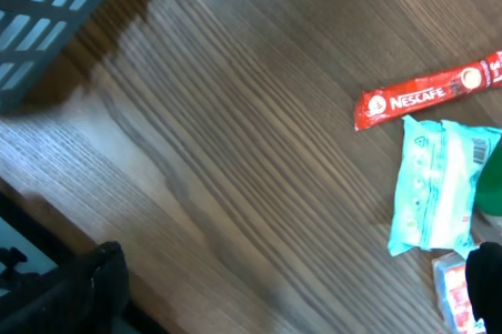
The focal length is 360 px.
Question: which way to nudge the arm for the barcode at [480, 143], left or right
Answer: Right

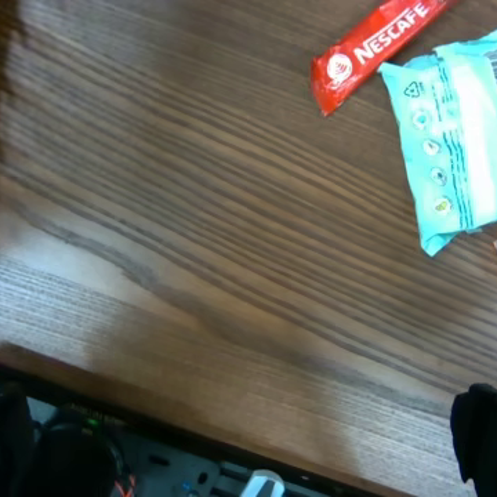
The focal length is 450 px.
Question: which way to nudge the arm for the packet at [454, 87], left or right
Answer: Right

